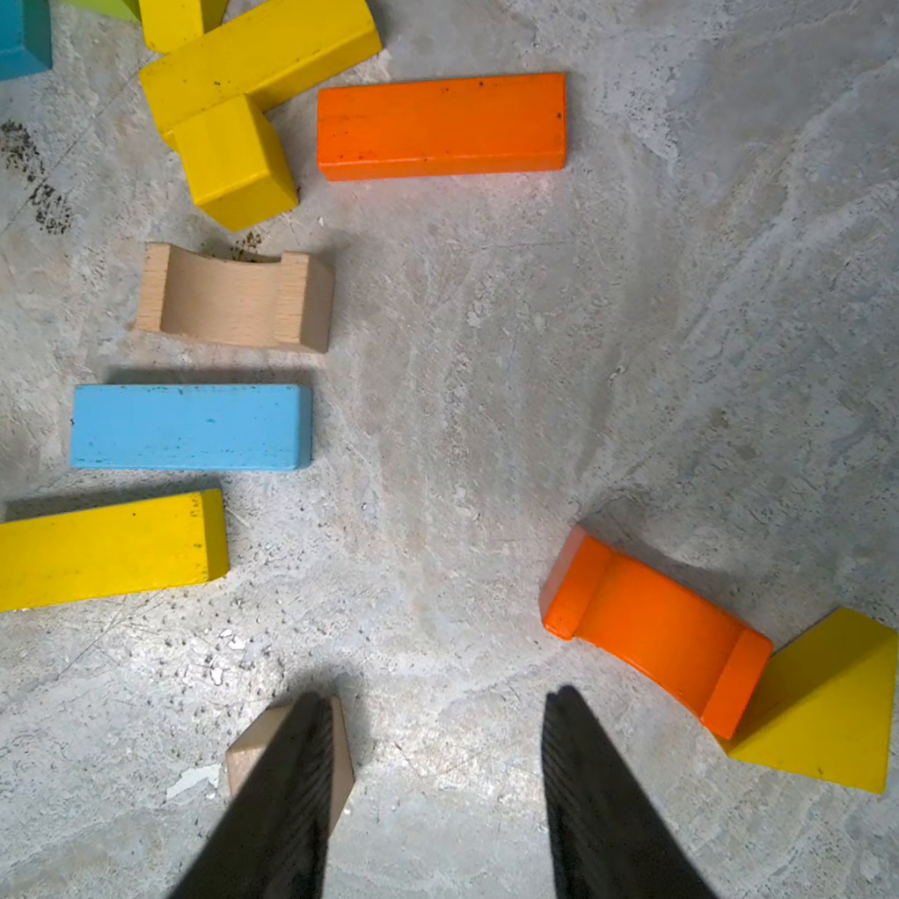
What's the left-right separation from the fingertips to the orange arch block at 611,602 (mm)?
Roughly 61 millimeters to the right for the orange arch block at 611,602.
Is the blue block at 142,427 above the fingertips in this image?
Yes.
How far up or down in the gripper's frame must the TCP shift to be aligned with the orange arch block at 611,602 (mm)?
For the arm to point straight at the orange arch block at 611,602, its up/down shift in gripper coordinates is 56 millimeters down.
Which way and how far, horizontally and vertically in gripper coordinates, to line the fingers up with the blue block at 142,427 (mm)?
In the tool frame, pointing the fingers straight at the blue block at 142,427 calls for a shift of 101 millimeters to the left and 20 millimeters down.
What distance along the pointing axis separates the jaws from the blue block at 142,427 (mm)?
It's 122 millimeters.
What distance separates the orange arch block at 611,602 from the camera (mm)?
Somewhere near 190 millimeters.
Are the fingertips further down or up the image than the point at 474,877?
In the image, the fingertips appear further up.
